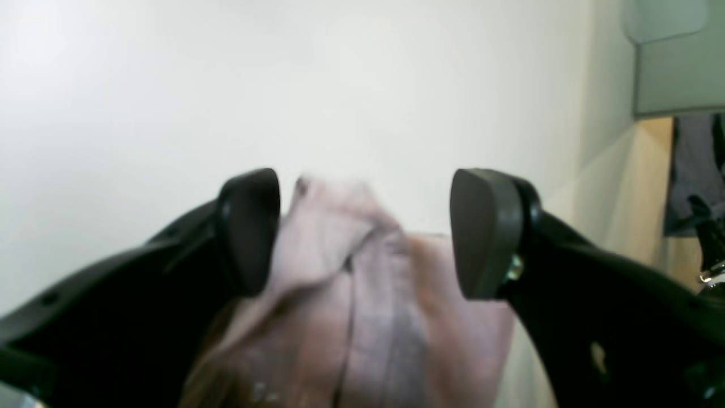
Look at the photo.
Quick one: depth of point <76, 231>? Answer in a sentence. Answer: It's roughly 12.0 centimetres from the lens.
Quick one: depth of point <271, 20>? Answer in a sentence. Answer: It's roughly 15.6 centimetres from the lens.
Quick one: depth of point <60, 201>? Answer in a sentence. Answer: It's roughly 11.7 centimetres from the lens.
